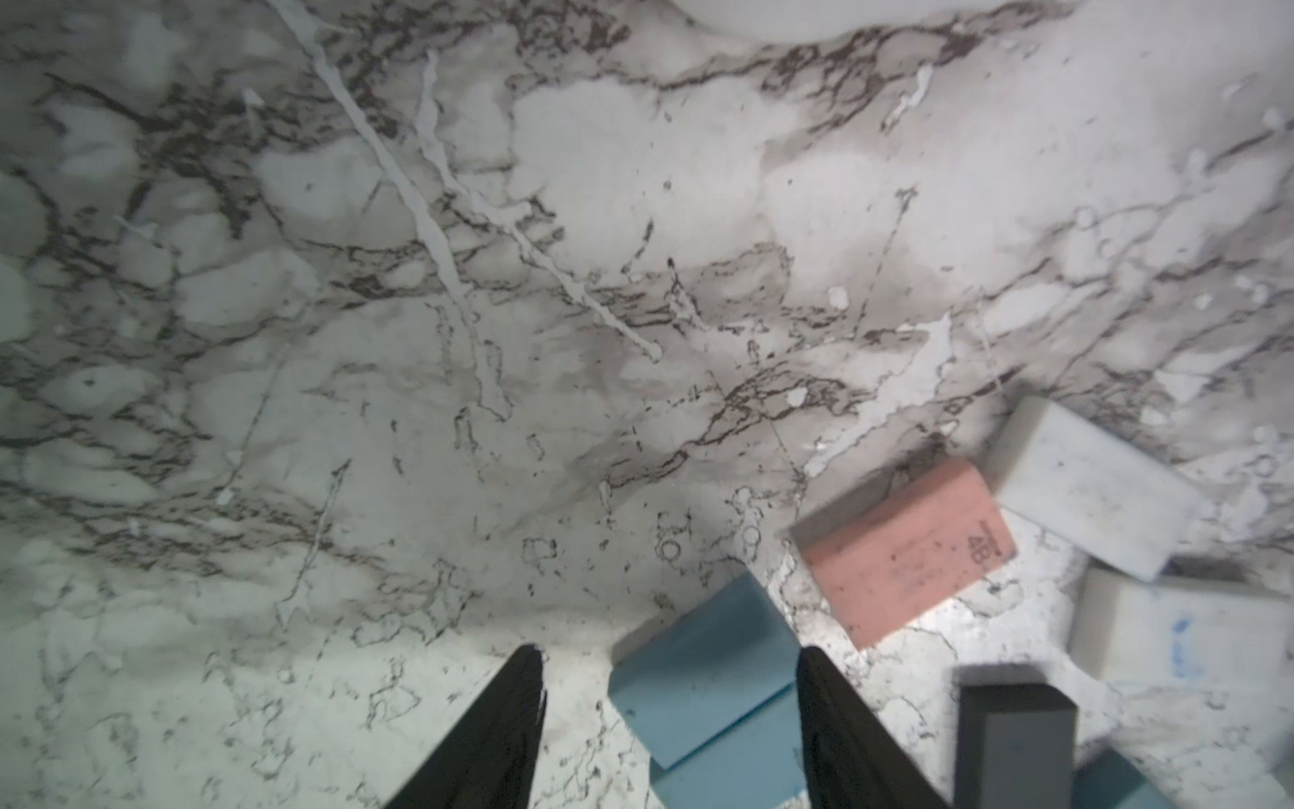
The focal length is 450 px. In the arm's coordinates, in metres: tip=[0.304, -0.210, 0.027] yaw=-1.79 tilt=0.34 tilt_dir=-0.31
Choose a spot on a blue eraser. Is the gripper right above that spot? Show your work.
Blue eraser: pixel (701, 672)
Spot straight below the gripper: (659, 623)
Error right in the image ≈ 0.010 m
Error up in the image ≈ -0.008 m
Image right, in the arm's axes = (cos(yaw), sin(yaw)) = (cos(-1.79), sin(-1.79)) = (-0.217, -0.976)
Image up, in the arm's axes = (-sin(yaw), cos(yaw)) = (0.976, -0.217)
Move = error right × image right + error up × image up = 0.010 × (-0.217, -0.976) + (-0.008) × (0.976, -0.217) = (-0.010, -0.008) m
Goal = tip + move = (0.304, -0.210) + (-0.010, -0.008) = (0.294, -0.218) m
Distance to move = √((-0.010)² + (-0.008)²) = 0.013 m
Lined up (within 0.02 m)? 0.013 < 0.02, so yes
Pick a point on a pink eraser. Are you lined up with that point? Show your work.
Pink eraser: pixel (904, 547)
Spot straight below the gripper: (659, 623)
Error right in the image ≈ 0.056 m
Error up in the image ≈ 0.021 m
Image right, in the arm's axes = (cos(yaw), sin(yaw)) = (cos(-1.79), sin(-1.79)) = (-0.217, -0.976)
Image up, in the arm's axes = (-sin(yaw), cos(yaw)) = (0.976, -0.217)
Move = error right × image right + error up × image up = 0.056 × (-0.217, -0.976) + 0.021 × (0.976, -0.217) = (0.008, -0.059) m
Goal = tip + move = (0.304, -0.210) + (0.008, -0.059) = (0.312, -0.269) m
Distance to move = √(0.008² + (-0.059)²) = 0.060 m
Lined up (within 0.02 m)? 0.060 ≥ 0.02, so no
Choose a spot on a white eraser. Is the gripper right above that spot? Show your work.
White eraser: pixel (1093, 483)
Spot straight below the gripper: (659, 623)
Error right in the image ≈ 0.097 m
Error up in the image ≈ 0.035 m
Image right, in the arm's axes = (cos(yaw), sin(yaw)) = (cos(-1.79), sin(-1.79)) = (-0.217, -0.976)
Image up, in the arm's axes = (-sin(yaw), cos(yaw)) = (0.976, -0.217)
Move = error right × image right + error up × image up = 0.097 × (-0.217, -0.976) + 0.035 × (0.976, -0.217) = (0.013, -0.102) m
Goal = tip + move = (0.304, -0.210) + (0.013, -0.102) = (0.317, -0.312) m
Distance to move = √(0.013² + (-0.102)²) = 0.103 m
Lined up (within 0.02 m)? 0.103 ≥ 0.02, so no
